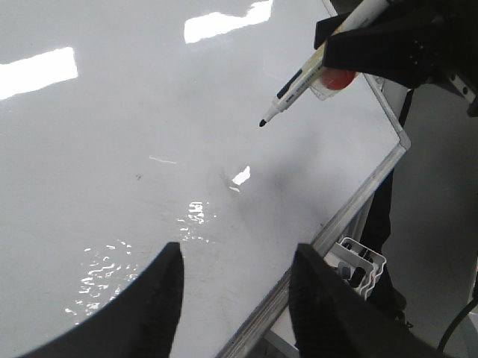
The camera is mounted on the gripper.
Operator: Fingertips: closer than 90mm to the marker at (366, 13)? Reply YES or NO.
Robot: NO.
